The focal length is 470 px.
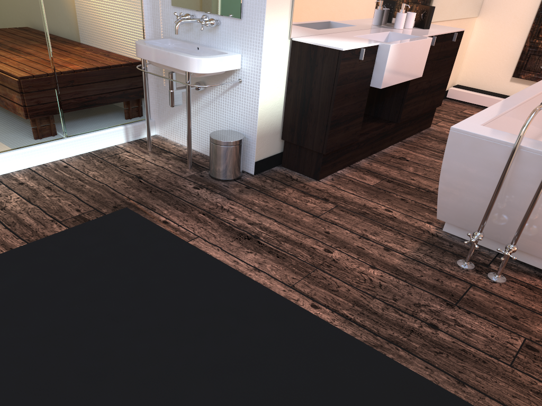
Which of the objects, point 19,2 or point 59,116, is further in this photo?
point 59,116

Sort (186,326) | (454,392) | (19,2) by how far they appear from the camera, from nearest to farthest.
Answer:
(186,326)
(454,392)
(19,2)

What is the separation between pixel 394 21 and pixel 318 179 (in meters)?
1.56

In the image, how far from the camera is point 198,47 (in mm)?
2949

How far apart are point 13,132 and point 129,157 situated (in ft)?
2.34

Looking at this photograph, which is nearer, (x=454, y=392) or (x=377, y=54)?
(x=454, y=392)

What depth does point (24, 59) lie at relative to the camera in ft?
8.95

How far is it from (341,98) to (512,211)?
1186 millimetres

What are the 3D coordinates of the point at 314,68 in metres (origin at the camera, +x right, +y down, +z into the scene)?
(0.26, -0.92, 2.82)

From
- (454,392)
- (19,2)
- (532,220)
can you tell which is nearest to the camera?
(454,392)

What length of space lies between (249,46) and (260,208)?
3.12ft

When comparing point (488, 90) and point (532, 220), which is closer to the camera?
point (532, 220)

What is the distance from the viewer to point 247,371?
683mm

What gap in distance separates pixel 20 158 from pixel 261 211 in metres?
1.56

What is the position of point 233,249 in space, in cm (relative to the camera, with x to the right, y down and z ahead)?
(-19, 14, 235)

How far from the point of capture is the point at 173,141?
3.56 m

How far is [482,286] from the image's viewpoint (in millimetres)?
2238

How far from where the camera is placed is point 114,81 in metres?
3.23

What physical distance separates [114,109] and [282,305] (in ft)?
9.54

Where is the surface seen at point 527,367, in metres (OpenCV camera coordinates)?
(0.99, 0.56, 1.82)

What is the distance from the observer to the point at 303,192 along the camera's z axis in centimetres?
297

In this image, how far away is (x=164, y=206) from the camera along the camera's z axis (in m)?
2.68

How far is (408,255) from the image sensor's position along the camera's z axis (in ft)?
7.97
